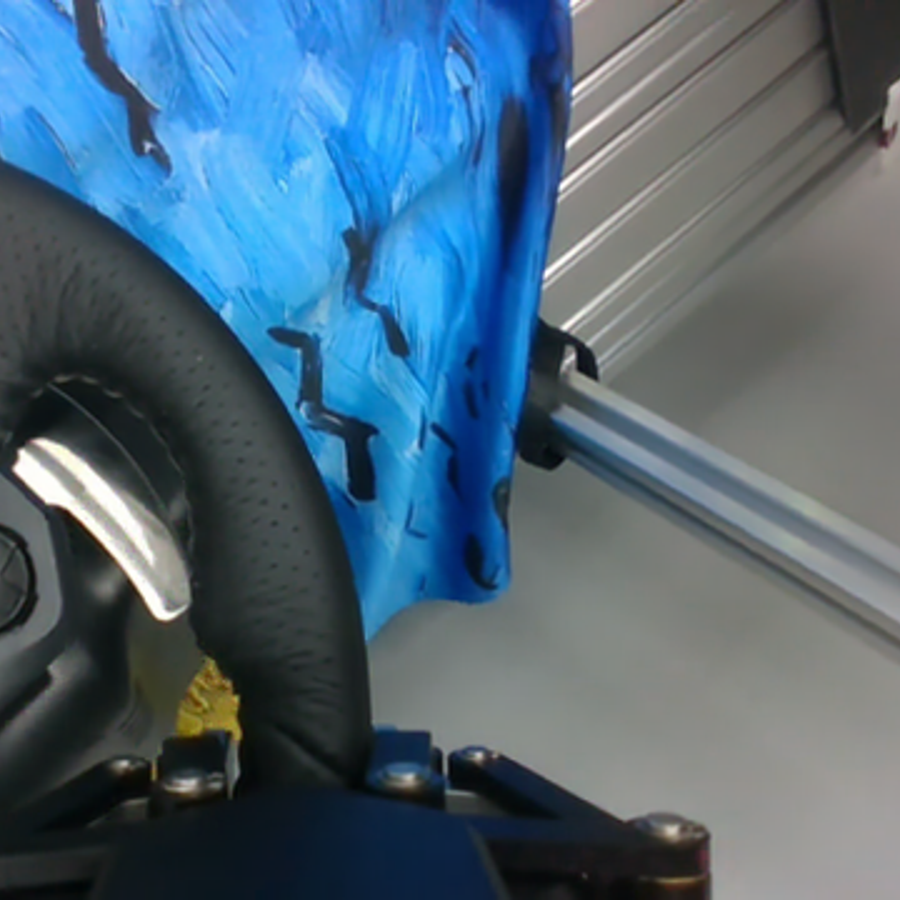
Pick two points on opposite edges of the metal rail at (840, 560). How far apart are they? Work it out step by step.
Physical span ≈ 3.3 cm
Edge pixels: (819, 599), (859, 527)
Apparent span = √((859 - 819)² + (599 - 527)²) = 82 px
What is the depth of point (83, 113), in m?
0.380
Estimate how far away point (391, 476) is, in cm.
55.7
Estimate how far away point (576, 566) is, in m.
0.805
